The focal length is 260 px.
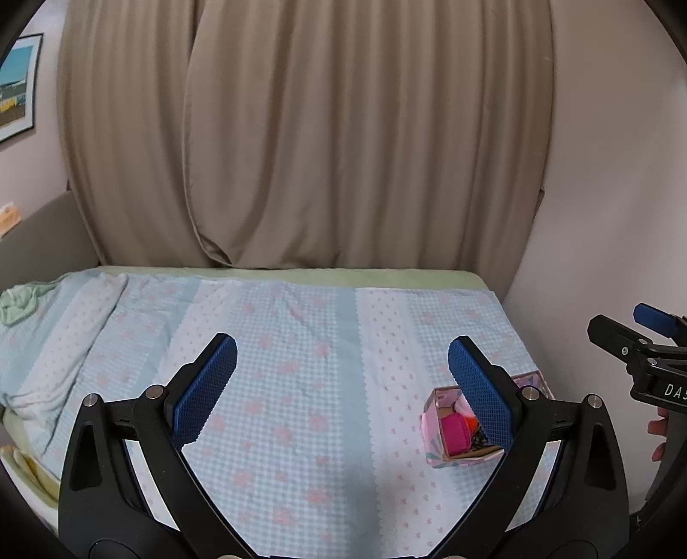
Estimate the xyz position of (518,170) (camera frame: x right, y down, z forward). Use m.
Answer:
(0.651, -0.365, 0.776)

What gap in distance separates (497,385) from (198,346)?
0.795 m

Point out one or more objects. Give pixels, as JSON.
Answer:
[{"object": "crumpled green cloth", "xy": [17, 301]}]

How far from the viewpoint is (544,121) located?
0.634 metres

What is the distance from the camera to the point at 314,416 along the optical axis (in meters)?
0.550

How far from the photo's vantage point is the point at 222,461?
1.384 ft

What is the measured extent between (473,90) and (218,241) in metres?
1.063

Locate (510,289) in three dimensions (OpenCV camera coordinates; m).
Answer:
(0.738, 0.089, 0.998)

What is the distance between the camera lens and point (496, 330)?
30.64 inches

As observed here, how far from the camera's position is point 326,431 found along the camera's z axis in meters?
0.520

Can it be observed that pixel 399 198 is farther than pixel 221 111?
Yes

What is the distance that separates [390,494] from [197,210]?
102.6 centimetres

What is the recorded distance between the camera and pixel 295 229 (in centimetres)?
94.0

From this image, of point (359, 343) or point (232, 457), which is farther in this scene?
point (359, 343)

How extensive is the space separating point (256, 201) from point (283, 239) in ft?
0.572

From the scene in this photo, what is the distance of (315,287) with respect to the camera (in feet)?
3.088

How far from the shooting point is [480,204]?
3.060ft

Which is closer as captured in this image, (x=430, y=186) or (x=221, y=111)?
(x=221, y=111)
